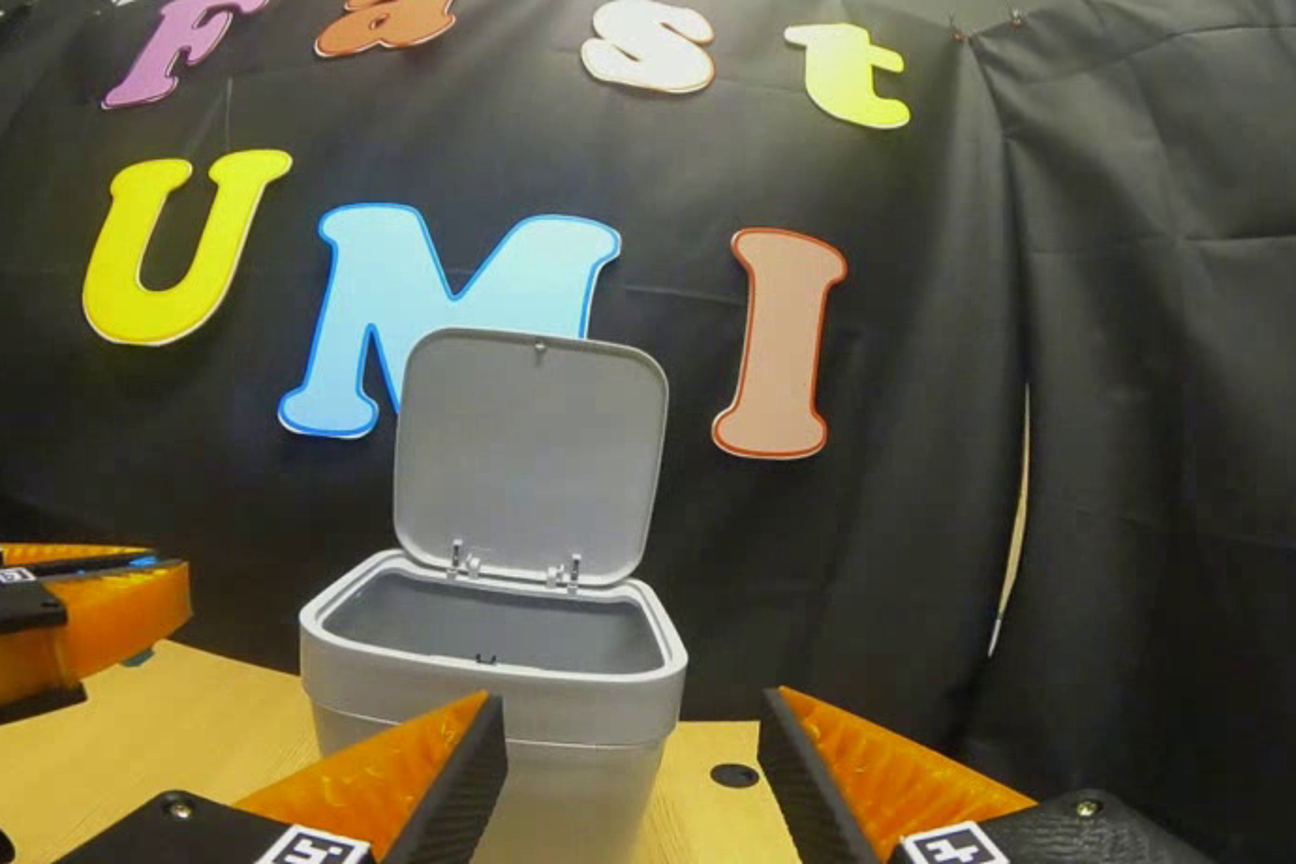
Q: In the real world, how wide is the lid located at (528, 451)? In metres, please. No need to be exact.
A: 0.20 metres
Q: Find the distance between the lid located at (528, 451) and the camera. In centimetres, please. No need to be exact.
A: 44 centimetres
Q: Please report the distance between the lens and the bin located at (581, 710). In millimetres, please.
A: 248 millimetres
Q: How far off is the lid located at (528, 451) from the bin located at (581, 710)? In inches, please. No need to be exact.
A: 9 inches
